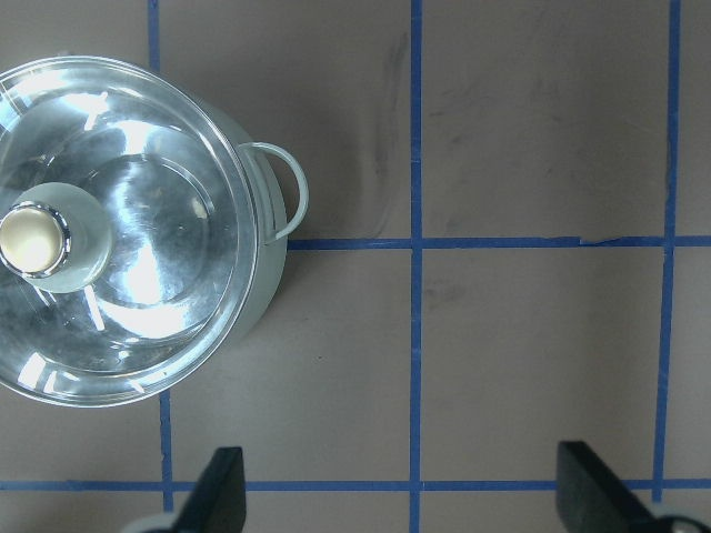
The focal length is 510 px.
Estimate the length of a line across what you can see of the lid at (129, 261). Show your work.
Real size ≈ 23.1 cm
Endpoints: (129, 64), (129, 401)
Size in pixels = 401 − 64 = 337 px
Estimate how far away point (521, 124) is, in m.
0.47
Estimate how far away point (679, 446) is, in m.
0.50
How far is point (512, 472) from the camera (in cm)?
50.1
